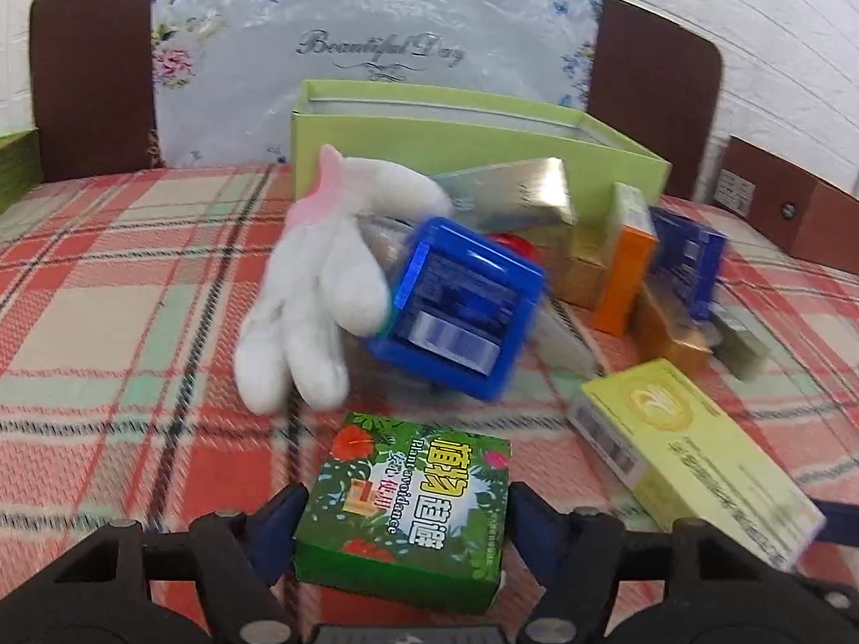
If the blue box at (466, 298) were picked up and set down at the brown box at (810, 219), it would have traveled across the image to the right.
Since the brown box at (810, 219) won't move, the small green carton at (405, 510) must go to the right in the image to meet it.
Distance to the camera of the blue box at (466, 298), compared with the brown box at (810, 219): closer.
The brown box at (810, 219), when compared with the white glove in the photo, sits on the right.
Against the small green carton at (405, 510), in depth from the camera, the brown box at (810, 219) is farther.
